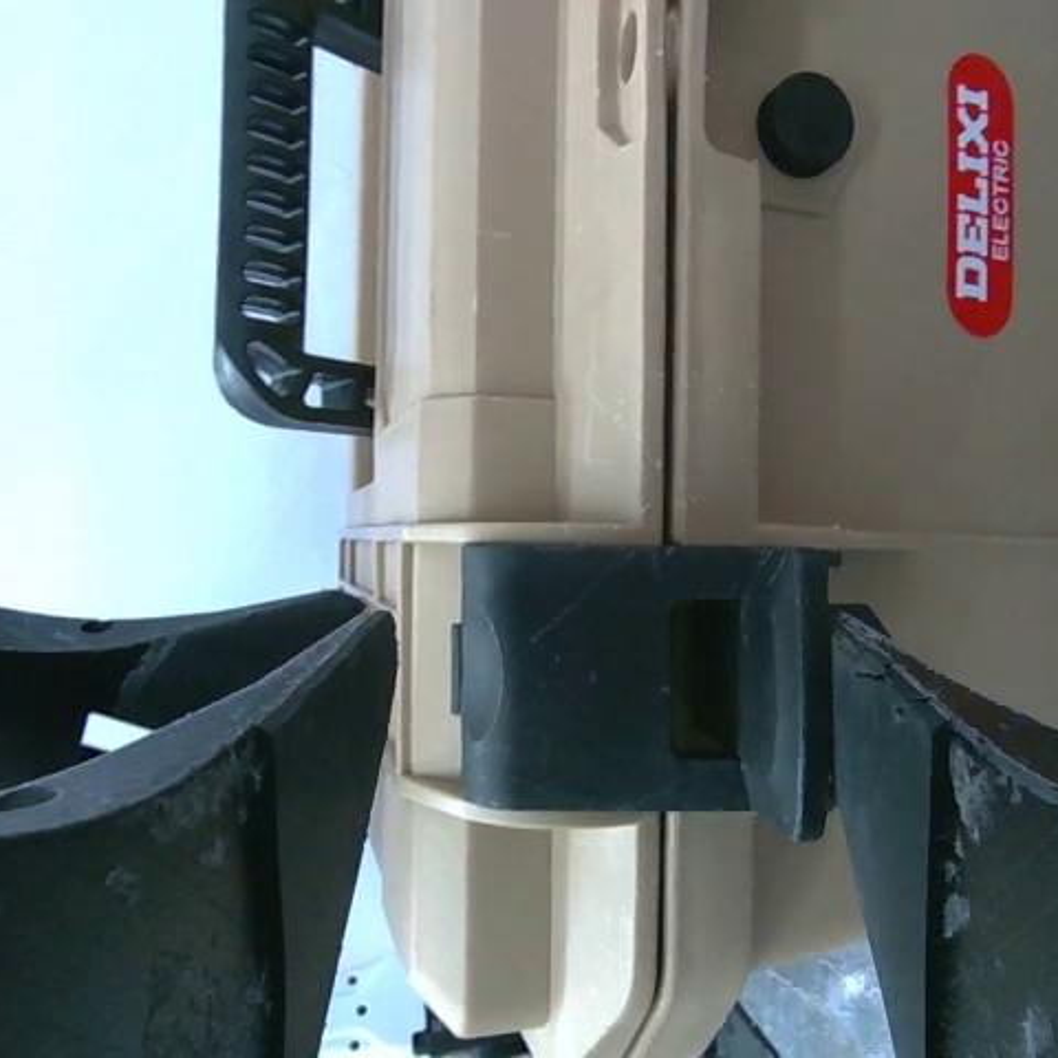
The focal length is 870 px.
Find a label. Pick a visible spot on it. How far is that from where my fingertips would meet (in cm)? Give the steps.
Where the fingertips would meet: pixel (601, 634), depth: about 14.9 cm
Label: pixel (981, 197), depth: about 24.0 cm
Forward = object depth - fingertip depth = 24.0 - 14.9 = 9.1 cm
Right of the fingertips: about 10.5 cm
Down from the fingertips: about -11.1 cm
Distance = sqrt(forward^2 + right^2 + down^2) = sqrt(9.1^2 + 10.5^2 + (-11.1)^2) = 17.8 cm
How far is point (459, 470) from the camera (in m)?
0.18
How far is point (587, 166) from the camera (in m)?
0.18
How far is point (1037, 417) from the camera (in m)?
0.25
